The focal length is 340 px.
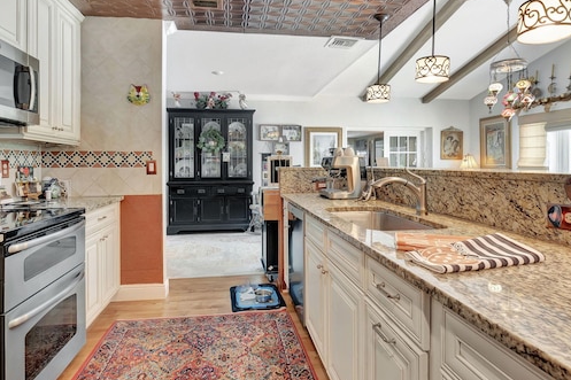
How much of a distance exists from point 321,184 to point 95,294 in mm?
1984

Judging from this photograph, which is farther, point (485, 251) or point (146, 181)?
point (146, 181)

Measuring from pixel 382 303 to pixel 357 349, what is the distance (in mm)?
327

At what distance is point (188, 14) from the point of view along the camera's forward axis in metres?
2.71

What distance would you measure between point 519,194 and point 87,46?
3252 millimetres

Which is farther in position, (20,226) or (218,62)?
(218,62)

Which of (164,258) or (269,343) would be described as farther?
(164,258)

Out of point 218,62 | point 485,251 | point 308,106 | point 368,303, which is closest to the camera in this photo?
point 485,251

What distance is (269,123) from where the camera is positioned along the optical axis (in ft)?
21.2

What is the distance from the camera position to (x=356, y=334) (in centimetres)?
137

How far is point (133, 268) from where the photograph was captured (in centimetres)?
301

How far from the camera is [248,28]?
9.83ft

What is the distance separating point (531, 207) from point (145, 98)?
2.80 meters

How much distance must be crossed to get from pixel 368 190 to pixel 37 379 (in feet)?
7.03

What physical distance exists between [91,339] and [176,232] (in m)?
3.47

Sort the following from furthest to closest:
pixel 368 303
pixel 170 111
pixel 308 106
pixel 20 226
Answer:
pixel 308 106 → pixel 170 111 → pixel 20 226 → pixel 368 303

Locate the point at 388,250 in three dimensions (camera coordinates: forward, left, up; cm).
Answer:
(114, -34, -20)

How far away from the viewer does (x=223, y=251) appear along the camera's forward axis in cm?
460

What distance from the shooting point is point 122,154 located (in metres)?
2.94

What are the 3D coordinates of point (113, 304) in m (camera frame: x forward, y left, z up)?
(2.90, 1.45, -0.96)

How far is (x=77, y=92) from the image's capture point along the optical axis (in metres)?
2.75

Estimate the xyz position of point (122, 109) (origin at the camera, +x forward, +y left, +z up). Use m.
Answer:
(2.91, 1.42, 0.70)

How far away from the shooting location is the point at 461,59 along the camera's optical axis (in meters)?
5.68
